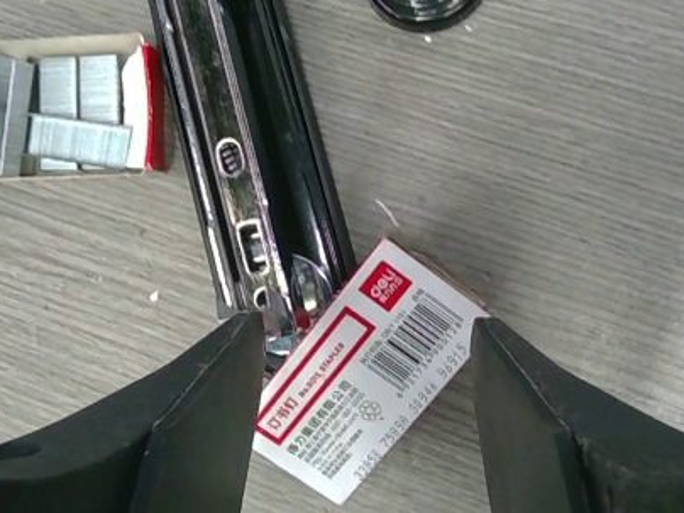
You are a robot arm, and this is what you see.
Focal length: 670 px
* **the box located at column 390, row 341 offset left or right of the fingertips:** right 0.006m
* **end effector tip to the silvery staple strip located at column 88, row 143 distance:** 0.108m
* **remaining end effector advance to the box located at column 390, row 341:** 0.010m
